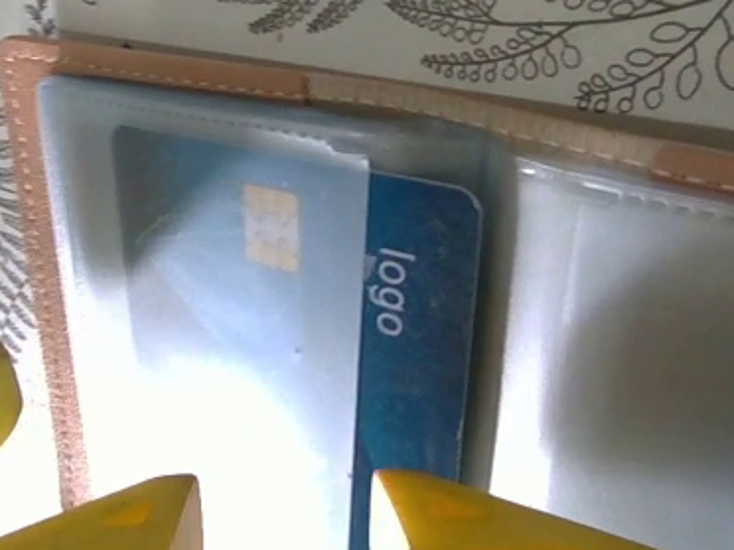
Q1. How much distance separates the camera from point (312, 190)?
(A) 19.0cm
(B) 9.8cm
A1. B

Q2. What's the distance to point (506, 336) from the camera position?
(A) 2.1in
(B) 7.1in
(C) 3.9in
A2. C

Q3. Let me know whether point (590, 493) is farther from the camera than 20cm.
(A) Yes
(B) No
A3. B

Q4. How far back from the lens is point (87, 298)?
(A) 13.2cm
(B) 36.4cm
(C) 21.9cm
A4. A

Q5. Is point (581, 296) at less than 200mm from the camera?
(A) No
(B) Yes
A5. B

